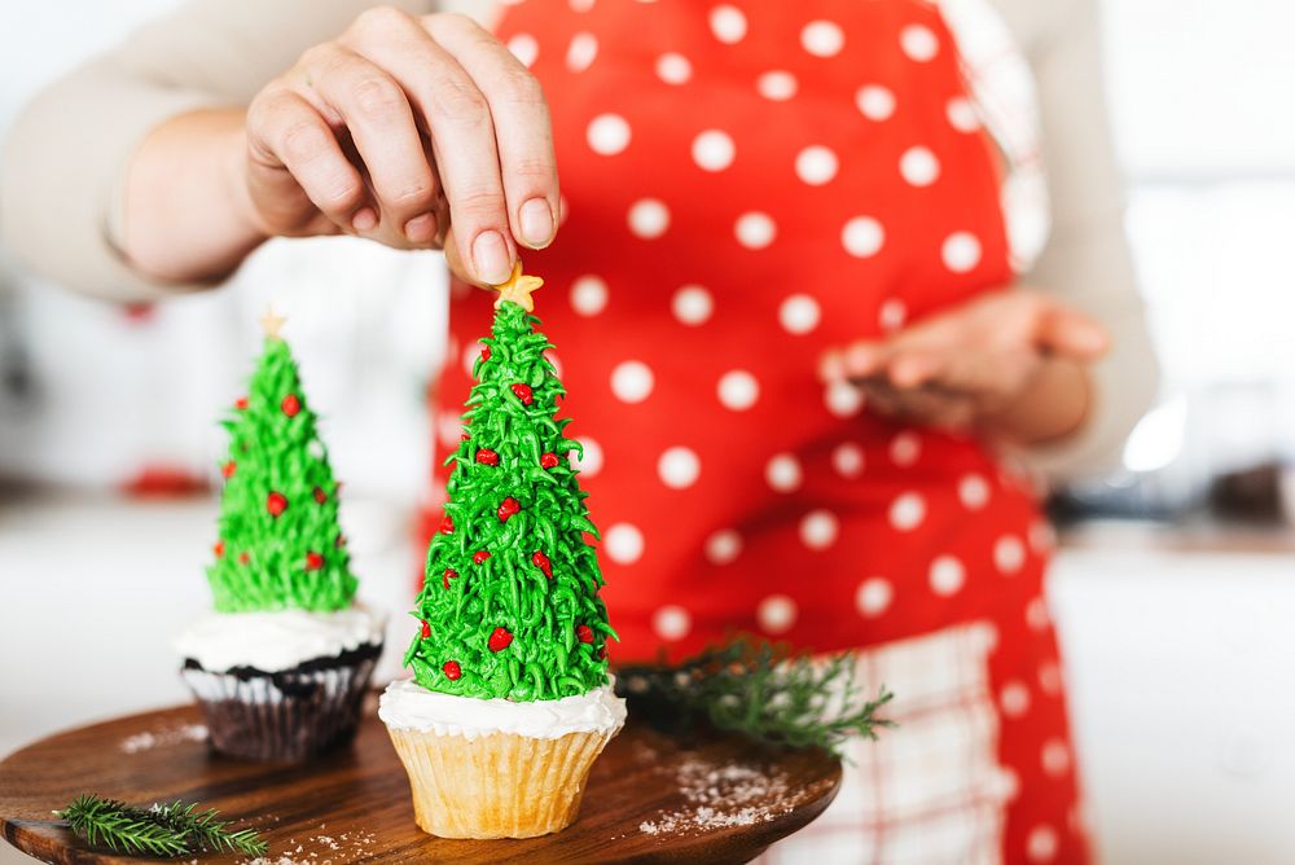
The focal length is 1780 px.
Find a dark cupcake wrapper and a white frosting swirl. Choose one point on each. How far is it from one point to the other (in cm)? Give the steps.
Dark cupcake wrapper: pixel (282, 706), depth ≈ 58.5 cm
White frosting swirl: pixel (500, 712), depth ≈ 53.9 cm
Offset across the image ≈ 7.6 cm
Depth offset = 58.5 − 53.9 = 4.6 cm
Distance = √(offset across the image² + depth offset²) = √(7.6² + 4.6²) = 8.9 cm
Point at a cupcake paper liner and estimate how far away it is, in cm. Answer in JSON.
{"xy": [496, 782], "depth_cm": 52.4}
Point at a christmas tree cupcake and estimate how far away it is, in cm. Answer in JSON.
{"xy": [506, 614], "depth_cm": 54.1}
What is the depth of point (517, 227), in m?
0.510
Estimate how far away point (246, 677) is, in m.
0.593
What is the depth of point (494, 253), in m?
0.511
